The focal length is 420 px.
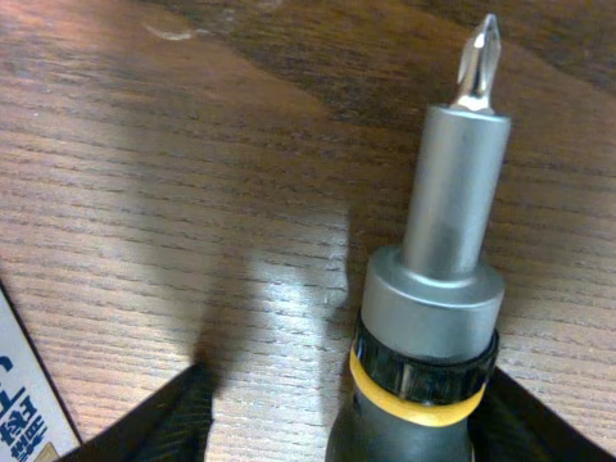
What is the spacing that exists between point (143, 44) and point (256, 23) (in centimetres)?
1.8

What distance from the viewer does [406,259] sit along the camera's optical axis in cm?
6.5

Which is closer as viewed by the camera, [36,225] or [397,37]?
[397,37]

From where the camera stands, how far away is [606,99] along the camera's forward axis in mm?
60

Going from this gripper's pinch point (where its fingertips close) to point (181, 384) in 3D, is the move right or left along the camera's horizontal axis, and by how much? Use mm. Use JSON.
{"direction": "left", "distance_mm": 33}

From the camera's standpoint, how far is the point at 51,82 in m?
0.070

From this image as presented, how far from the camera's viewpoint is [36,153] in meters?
0.077

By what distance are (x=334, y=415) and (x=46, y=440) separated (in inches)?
2.73

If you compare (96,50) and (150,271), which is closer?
(96,50)

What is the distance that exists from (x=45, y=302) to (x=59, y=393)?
30 millimetres

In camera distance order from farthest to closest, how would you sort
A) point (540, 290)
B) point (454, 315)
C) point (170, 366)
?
point (170, 366) → point (540, 290) → point (454, 315)

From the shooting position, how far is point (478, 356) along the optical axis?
63mm

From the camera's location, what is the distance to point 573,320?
0.268 feet

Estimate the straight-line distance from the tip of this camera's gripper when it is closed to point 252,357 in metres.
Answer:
0.022

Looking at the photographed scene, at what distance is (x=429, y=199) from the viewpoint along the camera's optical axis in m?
0.059

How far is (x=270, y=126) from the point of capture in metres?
0.069

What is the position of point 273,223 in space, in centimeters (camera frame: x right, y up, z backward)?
(-0.6, 0.1, -7.8)

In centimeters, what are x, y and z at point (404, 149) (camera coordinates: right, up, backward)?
(1.6, 1.4, -6.8)

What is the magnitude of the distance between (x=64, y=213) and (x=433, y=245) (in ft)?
0.223

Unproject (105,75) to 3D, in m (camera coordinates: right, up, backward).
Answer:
(-0.031, 0.024, -0.068)

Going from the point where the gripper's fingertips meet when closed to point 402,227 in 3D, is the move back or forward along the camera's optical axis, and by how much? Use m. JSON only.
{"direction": "back", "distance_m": 0.019}

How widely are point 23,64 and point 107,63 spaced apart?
0.013 metres

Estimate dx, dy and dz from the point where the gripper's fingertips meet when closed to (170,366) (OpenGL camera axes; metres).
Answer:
(-0.041, 0.002, -0.007)

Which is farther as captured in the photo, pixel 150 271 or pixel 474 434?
pixel 150 271

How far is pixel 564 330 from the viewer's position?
8.3 centimetres

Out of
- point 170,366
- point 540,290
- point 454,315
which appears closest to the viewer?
point 454,315

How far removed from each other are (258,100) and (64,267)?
0.179ft
